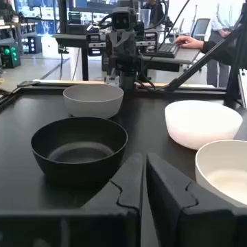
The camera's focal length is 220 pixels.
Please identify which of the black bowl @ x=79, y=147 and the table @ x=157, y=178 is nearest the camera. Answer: The table
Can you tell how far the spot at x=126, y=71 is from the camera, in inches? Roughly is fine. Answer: Approximately 29 in
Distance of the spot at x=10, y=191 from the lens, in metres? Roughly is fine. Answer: Approximately 0.34 m
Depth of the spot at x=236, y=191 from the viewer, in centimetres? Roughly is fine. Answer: Approximately 34 cm
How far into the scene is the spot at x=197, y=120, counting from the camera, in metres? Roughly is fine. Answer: Approximately 0.52 m
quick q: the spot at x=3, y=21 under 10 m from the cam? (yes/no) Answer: Yes
